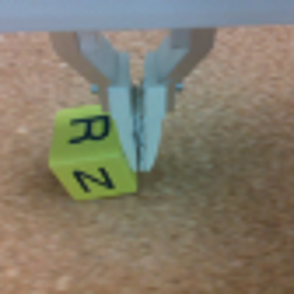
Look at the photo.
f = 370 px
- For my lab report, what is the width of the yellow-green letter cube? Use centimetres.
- Width-wise, the yellow-green letter cube comes in at 3.4 cm.
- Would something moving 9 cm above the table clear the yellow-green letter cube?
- yep
